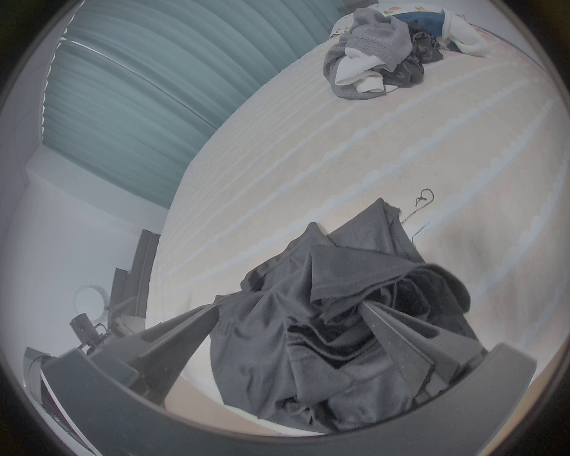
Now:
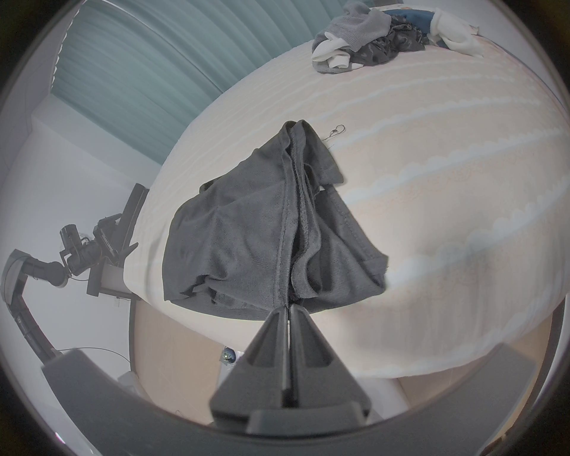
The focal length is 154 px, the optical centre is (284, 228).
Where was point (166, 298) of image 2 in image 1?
[228, 403]
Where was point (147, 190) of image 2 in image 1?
[155, 236]
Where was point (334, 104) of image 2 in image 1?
[397, 149]
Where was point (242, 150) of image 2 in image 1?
[280, 215]
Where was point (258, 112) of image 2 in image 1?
[280, 156]
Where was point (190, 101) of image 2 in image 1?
[185, 141]
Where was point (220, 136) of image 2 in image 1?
[235, 187]
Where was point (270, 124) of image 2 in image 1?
[310, 176]
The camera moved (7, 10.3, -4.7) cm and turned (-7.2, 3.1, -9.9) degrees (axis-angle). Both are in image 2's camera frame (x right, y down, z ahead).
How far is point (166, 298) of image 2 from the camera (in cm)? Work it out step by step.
Same point in image 1: (228, 403)
Lens distortion: too large to triangulate
Estimated depth ≈ 21.2 cm
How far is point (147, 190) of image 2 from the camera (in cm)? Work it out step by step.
Same point in image 1: (155, 236)
Lens distortion: too large to triangulate
Estimated depth ≈ 179.6 cm
